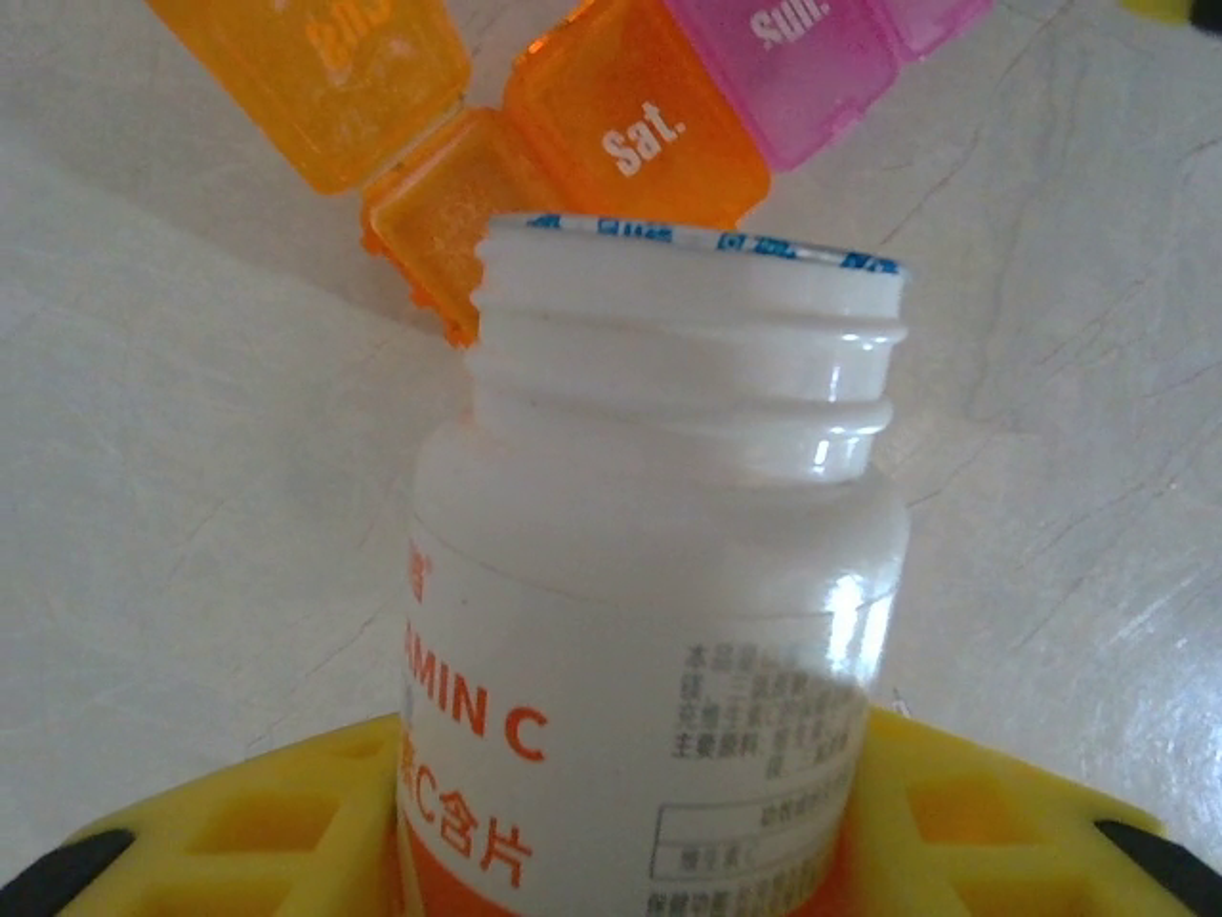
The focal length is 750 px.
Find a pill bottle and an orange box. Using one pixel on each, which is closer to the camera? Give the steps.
Pill bottle: pixel (659, 530), depth ≈ 5.7 cm
Orange box: pixel (617, 106), depth ≈ 11.2 cm
Comparison: 5.7 < 11.2
Closer to the camera: pill bottle
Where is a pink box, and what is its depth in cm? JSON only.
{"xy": [799, 65], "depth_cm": 11.8}
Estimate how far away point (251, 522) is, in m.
0.135
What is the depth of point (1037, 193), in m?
0.158
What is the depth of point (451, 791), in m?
0.066
